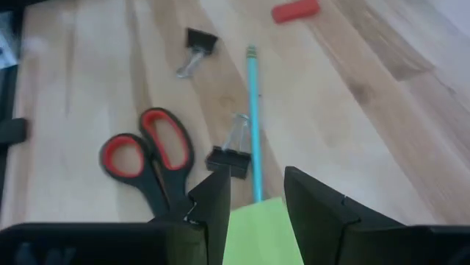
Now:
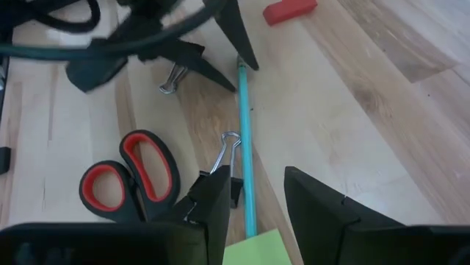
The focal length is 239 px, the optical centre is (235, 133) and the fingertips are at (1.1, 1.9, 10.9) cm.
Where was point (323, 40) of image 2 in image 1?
[324, 41]
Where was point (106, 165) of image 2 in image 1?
[125, 138]
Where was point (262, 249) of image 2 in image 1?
[267, 212]
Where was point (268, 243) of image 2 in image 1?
[272, 207]
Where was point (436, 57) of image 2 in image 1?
[418, 60]
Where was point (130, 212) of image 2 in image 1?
[149, 178]
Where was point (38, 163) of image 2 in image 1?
[56, 133]
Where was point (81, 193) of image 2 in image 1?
[101, 161]
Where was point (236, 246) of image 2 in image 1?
[243, 210]
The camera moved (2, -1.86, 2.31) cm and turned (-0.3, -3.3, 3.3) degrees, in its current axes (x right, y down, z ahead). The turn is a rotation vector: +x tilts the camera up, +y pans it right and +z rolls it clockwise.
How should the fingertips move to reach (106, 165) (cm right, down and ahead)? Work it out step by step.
Match in image 1: (125, 138)
Lens distortion: small
Corrected for the turn = (125, 138) rotated by (0.3, 3.3, -3.3) degrees = (142, 142)
Parallax in x = 142 - 106 = 36 px
Pixels from centre = 142 - 235 = -93 px
Depth = (focal length * move right - pixels from centre * move ahead) / parallax = (239 * 2 - (-93) * 2.31) / 36 = (478 - (-214.83)) / 36 = 692.83 / 36 = 19.2 cm
Right of the camera = (x - centre x) * depth / focal length = (106 - 235) * 19.2 / 239 = -10.4 cm
Down from the camera = (y - centre y) * depth / focal length = (165 - 133) * 19.2 / 239 = 2.6 cm
Offset = (right, down, depth) - fingertips = (-10.4, 2.6, 19.2) - (1.1, 1.9, 10.9) = (-11.5, 0.7, 8.3) cm
Between the fingers? no
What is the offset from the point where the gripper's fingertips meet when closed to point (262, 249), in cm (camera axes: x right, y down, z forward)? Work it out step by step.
Match in image 1: (267, 212)
Lens distortion: small
Corrected for the turn = (267, 212) rotated by (0.3, 3.3, -3.3) degrees = (286, 209)
Parallax in y = 209 - 249 = -40 px
Pixels from centre = 209 - 133 = 76 px
Depth = (focal length * move down - pixels from centre * move ahead) / parallax = (239 * (-1.86) - 76 * 2.31) / (-40) = (-444.54 - 175.56) / (-40) = -620.1 / (-40) = 15.5 cm
Right of the camera = (x - centre x) * depth / focal length = (262 - 235) * 15.5 / 239 = 1.8 cm
Down from the camera = (y - centre y) * depth / focal length = (249 - 133) * 15.5 / 239 = 7.5 cm
Offset = (right, down, depth) - fingertips = (1.8, 7.5, 15.5) - (1.1, 1.9, 10.9) = (0.7, 5.6, 4.6) cm
Between the fingers? no
